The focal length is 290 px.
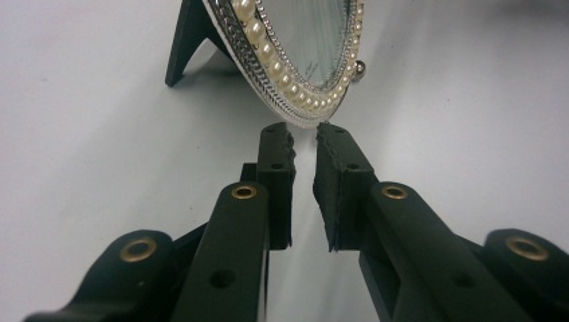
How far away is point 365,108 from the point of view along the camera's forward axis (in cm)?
17.7

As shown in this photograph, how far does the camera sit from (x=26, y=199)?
143 millimetres

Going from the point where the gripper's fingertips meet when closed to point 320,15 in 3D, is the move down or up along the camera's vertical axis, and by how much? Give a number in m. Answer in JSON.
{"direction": "up", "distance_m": 0.065}

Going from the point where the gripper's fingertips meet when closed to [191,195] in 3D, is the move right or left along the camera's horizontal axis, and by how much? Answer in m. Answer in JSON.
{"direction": "left", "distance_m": 0.051}

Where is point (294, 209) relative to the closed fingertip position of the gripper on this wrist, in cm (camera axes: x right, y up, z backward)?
(0.0, -2.8, -3.5)

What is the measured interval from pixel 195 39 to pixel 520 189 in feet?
0.641

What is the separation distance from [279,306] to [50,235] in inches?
4.35

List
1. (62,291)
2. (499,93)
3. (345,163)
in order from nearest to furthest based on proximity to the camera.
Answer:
(345,163), (62,291), (499,93)

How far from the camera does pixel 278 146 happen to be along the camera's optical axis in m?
0.096

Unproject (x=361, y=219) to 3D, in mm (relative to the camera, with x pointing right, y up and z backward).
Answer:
(22, -17, -84)

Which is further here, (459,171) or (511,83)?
(511,83)

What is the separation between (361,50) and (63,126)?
194 mm

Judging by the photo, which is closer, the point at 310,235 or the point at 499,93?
the point at 310,235

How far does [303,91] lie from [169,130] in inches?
3.57

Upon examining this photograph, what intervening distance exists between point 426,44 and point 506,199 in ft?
0.396

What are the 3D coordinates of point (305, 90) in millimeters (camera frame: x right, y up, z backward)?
(9, 29, -121)

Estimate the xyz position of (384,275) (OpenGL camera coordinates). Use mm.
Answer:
(25, -29, -73)

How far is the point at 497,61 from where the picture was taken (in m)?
0.200

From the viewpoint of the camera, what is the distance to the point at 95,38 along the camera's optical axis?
20.8 centimetres

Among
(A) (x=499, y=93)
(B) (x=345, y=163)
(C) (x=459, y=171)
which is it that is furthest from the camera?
(A) (x=499, y=93)

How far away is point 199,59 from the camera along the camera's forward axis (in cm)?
19.8

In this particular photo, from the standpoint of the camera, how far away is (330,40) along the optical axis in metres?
0.150

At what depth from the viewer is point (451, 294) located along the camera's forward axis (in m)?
0.048

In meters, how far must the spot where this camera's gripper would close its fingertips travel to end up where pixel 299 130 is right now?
0.061

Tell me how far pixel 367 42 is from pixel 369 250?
0.566 ft

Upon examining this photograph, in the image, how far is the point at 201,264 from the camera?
0.055 meters
